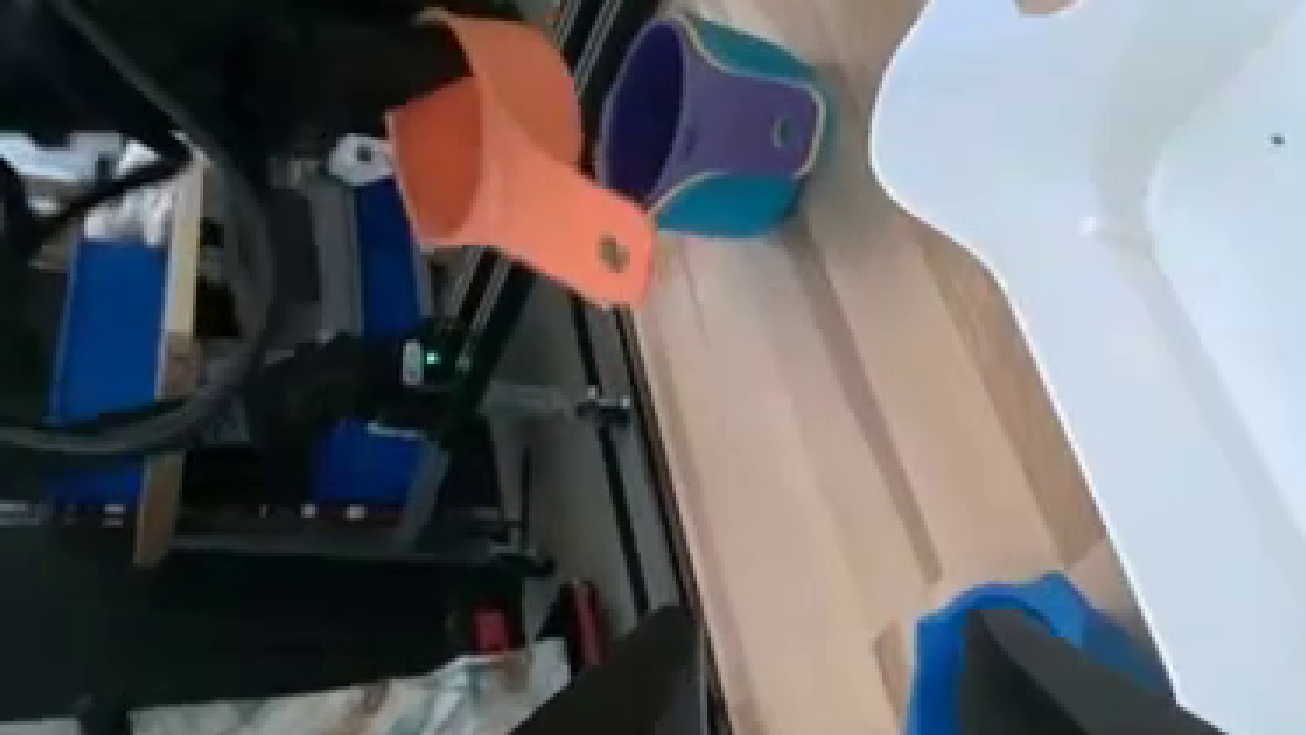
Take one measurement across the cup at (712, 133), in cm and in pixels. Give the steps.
Actual size ≈ 8.7 cm
Opposite edges: (613, 84), (804, 179)
Size in pixels = √((804 - 613)² + (179 - 84)²) = 213 px
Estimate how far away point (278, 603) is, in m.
2.59
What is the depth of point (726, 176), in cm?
42.0
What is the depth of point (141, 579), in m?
2.53
